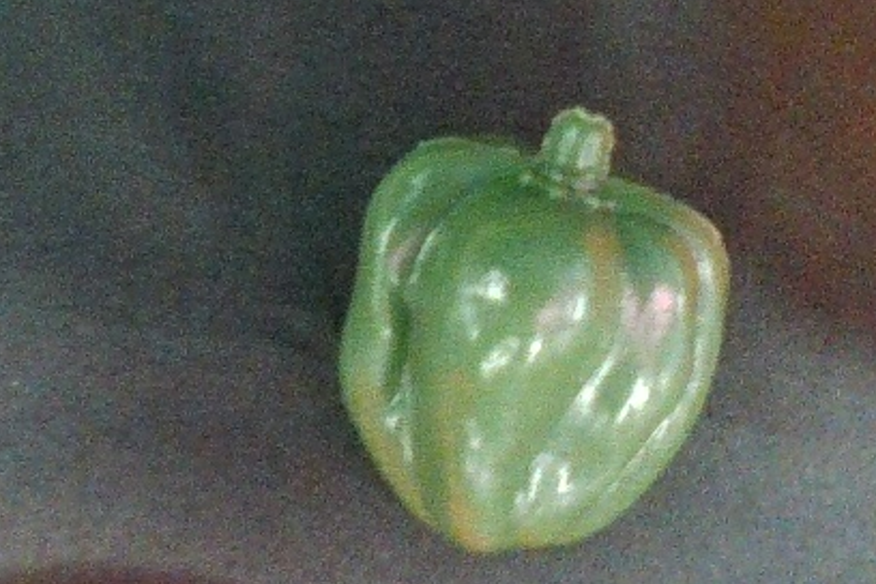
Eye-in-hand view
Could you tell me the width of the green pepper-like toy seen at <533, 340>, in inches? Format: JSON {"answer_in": 2.2}
